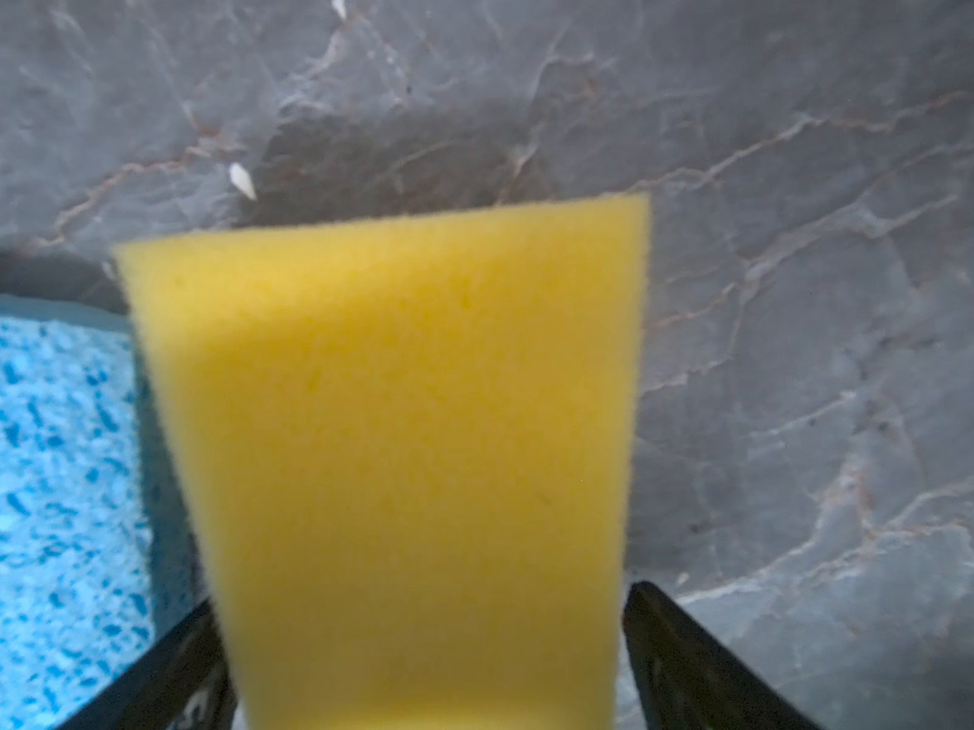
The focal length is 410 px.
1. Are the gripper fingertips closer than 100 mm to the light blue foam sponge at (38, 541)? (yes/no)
Yes
